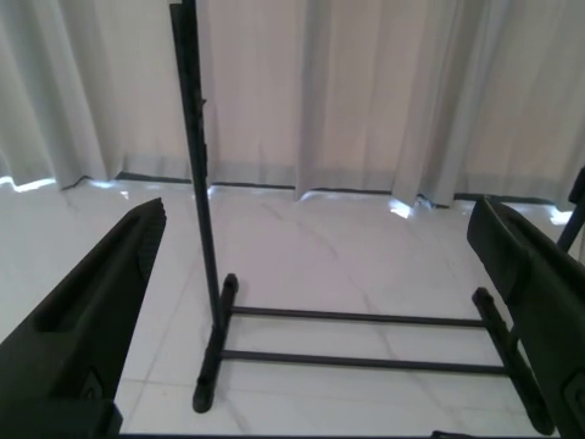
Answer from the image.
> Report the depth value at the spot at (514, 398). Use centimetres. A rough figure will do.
88 centimetres
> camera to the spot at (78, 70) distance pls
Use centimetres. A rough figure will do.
132 centimetres
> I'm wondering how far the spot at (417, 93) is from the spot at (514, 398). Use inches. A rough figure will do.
38 inches
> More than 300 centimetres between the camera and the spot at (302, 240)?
No
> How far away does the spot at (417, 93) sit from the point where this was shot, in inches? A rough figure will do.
54 inches
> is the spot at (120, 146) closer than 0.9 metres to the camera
No
